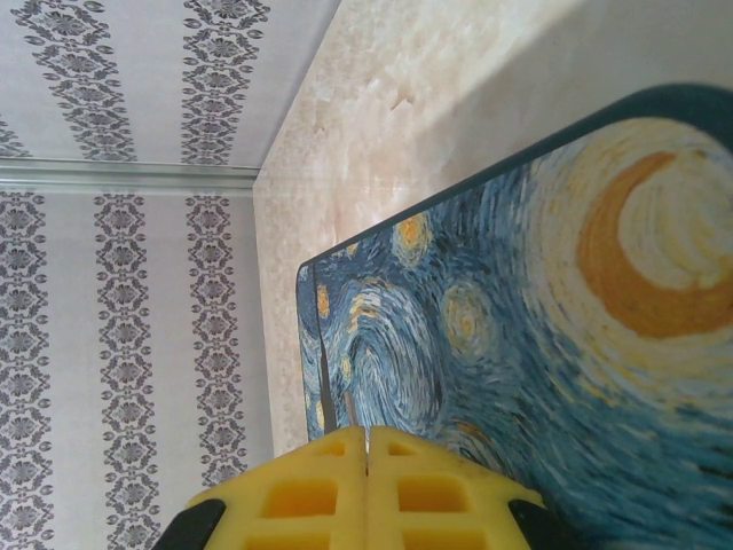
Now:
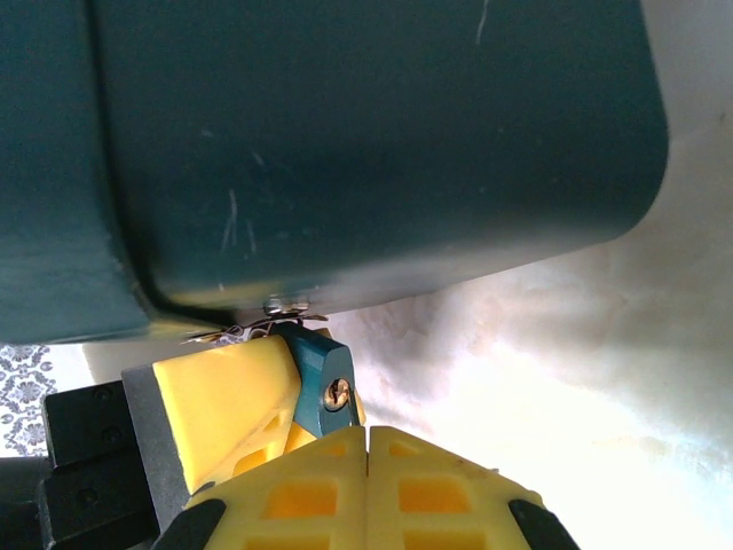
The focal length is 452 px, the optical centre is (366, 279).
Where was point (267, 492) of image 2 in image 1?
on the gripper
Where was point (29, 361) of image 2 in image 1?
[30, 484]
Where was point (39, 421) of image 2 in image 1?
[29, 549]
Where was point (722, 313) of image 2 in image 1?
out of view
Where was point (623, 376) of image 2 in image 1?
out of view
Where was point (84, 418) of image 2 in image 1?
out of view
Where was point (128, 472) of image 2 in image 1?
out of view
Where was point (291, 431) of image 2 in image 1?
out of view
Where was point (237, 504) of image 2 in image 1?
on the gripper
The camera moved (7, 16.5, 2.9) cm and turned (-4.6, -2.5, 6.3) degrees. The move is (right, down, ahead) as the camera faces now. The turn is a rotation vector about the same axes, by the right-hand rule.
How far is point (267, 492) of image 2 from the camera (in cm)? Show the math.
Same point in image 1: it moves with the camera, so can't triangulate
Estimated depth ≈ 6.8 cm
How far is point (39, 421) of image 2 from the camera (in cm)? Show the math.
Same point in image 1: (29, 549)
Lens distortion: small
Without the rotation = (29, 549) rotated by (4.6, 2.5, -6.3) degrees = (100, 526)
Shift in y = 526 - 421 = 105 px
Pixels from centre = 526 - 279 = 247 px
Depth = (focal length × move down - pixels from centre × move ahead) / shift = (452 × 16.5 - 247 × 2.9) / 105 = (7458 - 716.3) / 105 = 6741.7 / 105 = 64.2 cm
